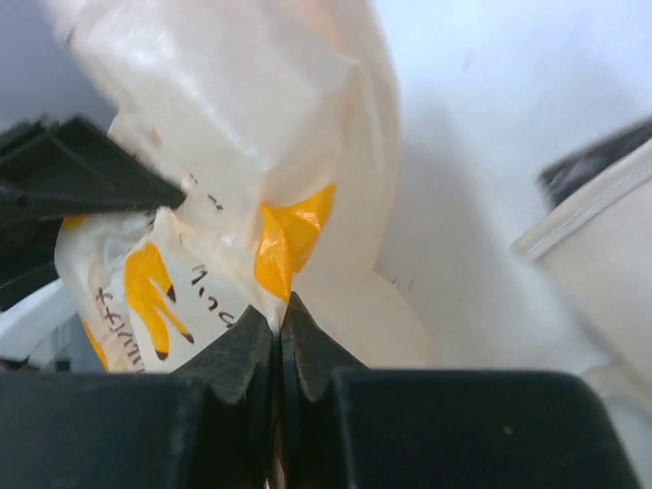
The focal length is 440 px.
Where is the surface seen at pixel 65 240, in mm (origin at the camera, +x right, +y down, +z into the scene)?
(-148, -2, 238)

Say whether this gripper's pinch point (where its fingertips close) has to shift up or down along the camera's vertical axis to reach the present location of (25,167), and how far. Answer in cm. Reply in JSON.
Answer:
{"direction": "up", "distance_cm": 5.8}

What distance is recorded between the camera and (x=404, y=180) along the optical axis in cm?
38.4

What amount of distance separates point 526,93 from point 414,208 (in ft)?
0.379

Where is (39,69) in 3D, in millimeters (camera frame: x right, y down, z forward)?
(-371, -227, 536)

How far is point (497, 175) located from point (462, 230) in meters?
0.047

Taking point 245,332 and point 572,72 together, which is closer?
point 245,332

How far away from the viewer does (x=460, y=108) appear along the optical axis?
0.362 meters

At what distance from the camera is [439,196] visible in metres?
0.362

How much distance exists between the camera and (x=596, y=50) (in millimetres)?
308

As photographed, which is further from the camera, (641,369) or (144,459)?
(641,369)

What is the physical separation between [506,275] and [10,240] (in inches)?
12.55

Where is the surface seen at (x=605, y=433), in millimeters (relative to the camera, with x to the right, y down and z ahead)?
(20, 13, 33)

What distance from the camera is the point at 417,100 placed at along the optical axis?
388 mm

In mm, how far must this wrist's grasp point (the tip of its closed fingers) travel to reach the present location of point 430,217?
241

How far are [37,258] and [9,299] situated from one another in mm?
30

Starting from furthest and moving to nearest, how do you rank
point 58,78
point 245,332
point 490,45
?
point 58,78
point 490,45
point 245,332

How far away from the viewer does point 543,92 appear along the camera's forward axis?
325mm

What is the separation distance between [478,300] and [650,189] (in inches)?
6.15

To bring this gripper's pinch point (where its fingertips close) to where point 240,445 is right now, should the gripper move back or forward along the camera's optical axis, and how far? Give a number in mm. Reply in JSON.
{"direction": "back", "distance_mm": 98}

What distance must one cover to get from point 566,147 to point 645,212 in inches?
5.27

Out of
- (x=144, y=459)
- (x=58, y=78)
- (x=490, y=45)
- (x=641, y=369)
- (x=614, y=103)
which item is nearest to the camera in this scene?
(x=144, y=459)

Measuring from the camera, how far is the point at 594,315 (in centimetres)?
21.1

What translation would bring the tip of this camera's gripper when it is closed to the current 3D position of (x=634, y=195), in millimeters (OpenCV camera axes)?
(142, -38, 43)

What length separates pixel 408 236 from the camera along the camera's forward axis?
373 millimetres

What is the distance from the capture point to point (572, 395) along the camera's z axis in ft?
0.113

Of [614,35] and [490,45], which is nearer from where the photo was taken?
[614,35]
